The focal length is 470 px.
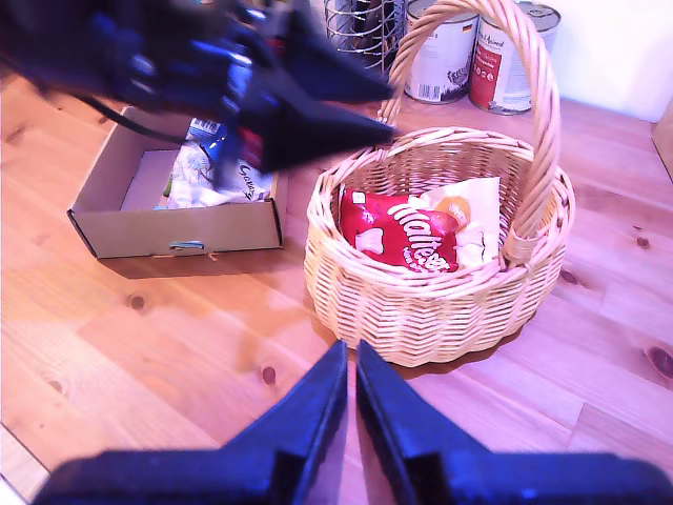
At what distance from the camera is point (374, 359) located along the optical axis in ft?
0.379

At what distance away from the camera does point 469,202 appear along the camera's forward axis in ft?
1.200

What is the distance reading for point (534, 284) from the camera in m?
0.337

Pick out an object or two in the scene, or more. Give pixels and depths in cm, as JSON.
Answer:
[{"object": "red bag", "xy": [399, 235], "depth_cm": 36.6}, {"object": "paler bag", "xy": [472, 217], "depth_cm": 36.5}]

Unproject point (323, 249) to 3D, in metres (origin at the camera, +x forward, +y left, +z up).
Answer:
(0.345, 0.015, 0.004)

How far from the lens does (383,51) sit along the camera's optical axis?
0.689 metres

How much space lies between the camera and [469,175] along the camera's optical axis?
0.460 meters

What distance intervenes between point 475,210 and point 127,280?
34.3cm

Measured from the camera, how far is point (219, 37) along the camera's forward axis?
24.4 centimetres

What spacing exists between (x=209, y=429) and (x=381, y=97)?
275mm

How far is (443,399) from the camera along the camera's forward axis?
379mm

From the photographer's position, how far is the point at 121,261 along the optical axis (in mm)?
498

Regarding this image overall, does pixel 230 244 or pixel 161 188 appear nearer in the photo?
pixel 230 244

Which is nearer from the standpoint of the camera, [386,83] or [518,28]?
[518,28]

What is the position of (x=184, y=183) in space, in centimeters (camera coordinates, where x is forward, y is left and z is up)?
(48.4, 16.1, 7.3)

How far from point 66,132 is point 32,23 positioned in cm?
52.8

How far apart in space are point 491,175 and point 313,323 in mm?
219
